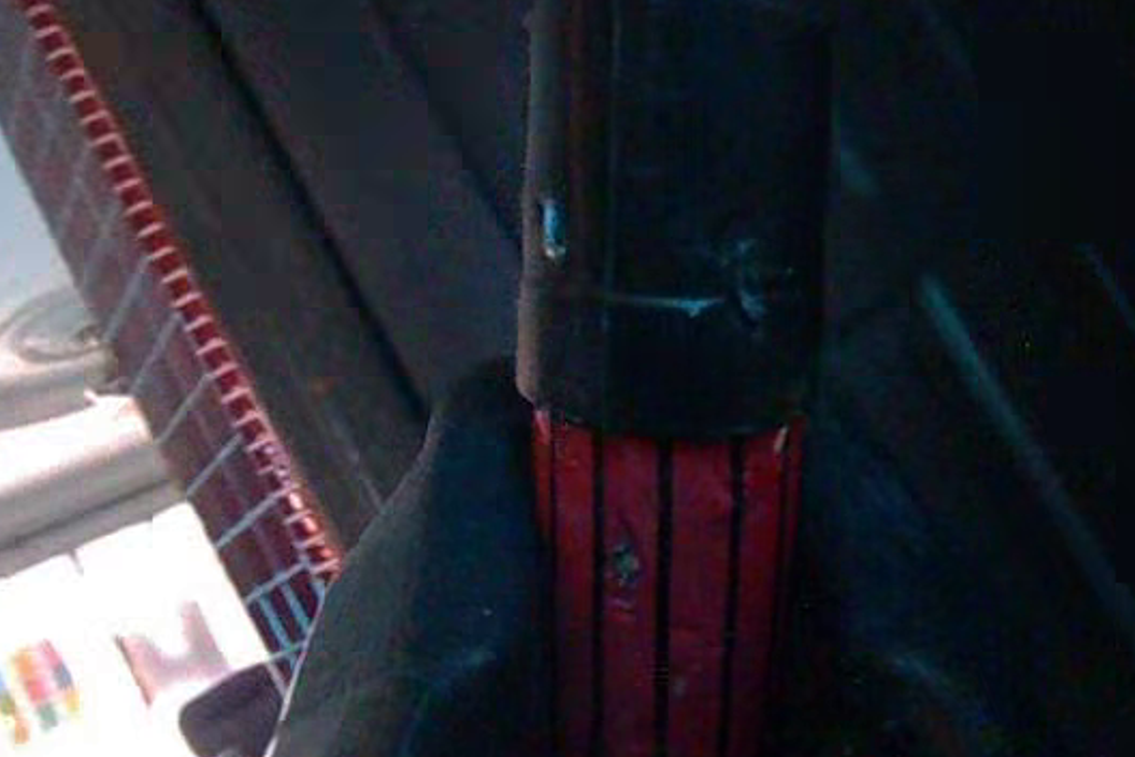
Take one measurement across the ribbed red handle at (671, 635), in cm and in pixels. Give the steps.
Actual span ≈ 1.7 cm
Opposite edges: (555, 635), (777, 635)
Span in the image = 777 - 555 = 222 px
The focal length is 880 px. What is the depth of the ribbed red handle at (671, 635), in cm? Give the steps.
Depth = focal length × actual span / span in the image = 880 × 1.7 / 222 = 6.7 cm
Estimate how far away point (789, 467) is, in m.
0.065
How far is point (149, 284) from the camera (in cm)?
62.4
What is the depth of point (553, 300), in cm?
6.5
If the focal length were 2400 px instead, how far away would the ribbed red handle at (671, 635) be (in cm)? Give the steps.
Depth = focal length × actual span / span in the image = 2400 × 1.7 / 222 = 18.4 cm
